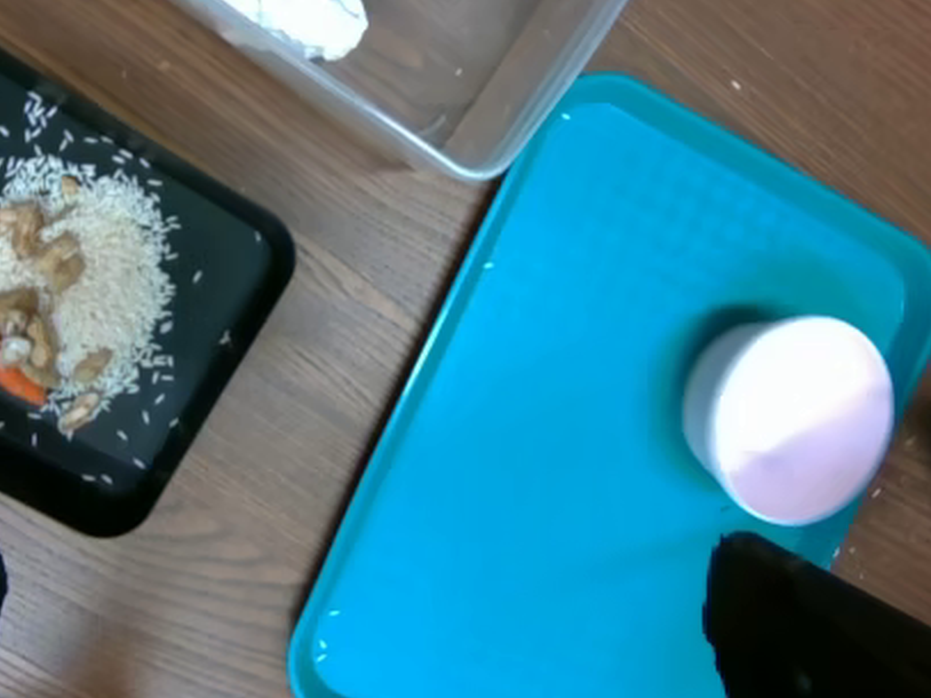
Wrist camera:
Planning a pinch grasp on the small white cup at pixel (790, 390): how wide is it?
12.2 centimeters
